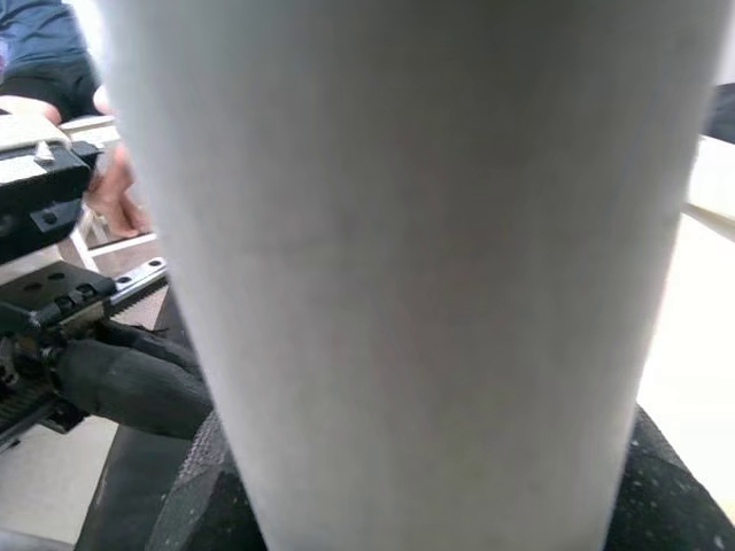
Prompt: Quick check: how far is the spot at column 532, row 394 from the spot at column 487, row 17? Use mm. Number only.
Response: 36

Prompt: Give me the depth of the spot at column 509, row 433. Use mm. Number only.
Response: 52

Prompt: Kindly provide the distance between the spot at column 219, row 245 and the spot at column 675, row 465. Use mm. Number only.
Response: 64

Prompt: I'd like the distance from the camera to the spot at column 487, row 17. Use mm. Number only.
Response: 35

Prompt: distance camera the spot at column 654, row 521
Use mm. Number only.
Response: 59

